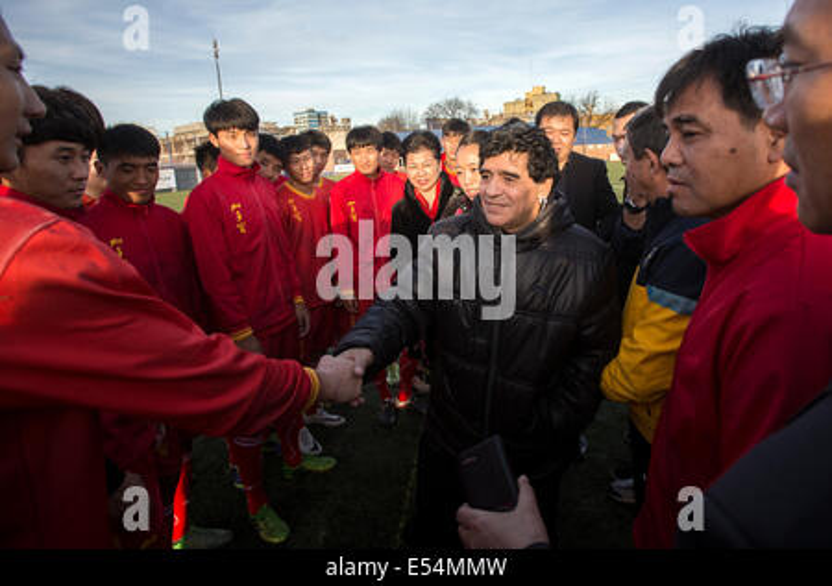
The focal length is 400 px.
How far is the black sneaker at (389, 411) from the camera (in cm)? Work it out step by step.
Edge pixels: (388, 400), (388, 427)
Actual size across the view: about 28.9 cm
Size in the image = 427 - 400 = 27 px
Distance from the camera = focal length * actual size / size in the image = 400 * 28.9 / 27 = 428.1 cm
